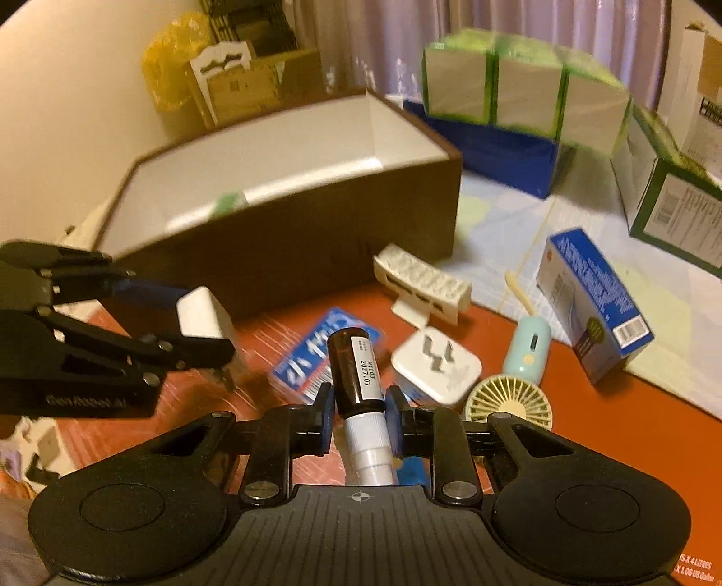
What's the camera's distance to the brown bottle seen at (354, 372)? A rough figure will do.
14 cm
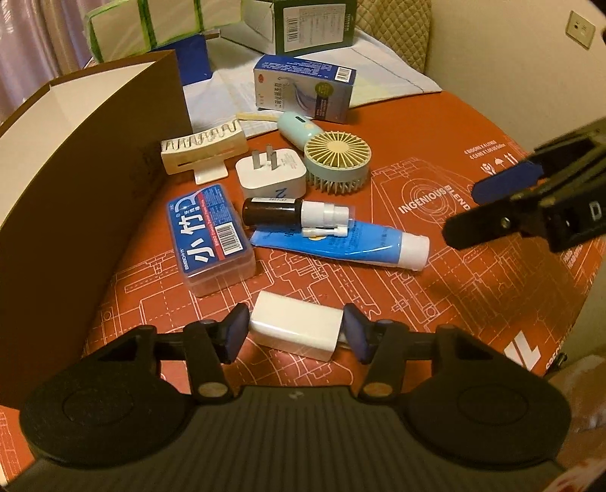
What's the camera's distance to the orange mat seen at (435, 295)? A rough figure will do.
20 cm
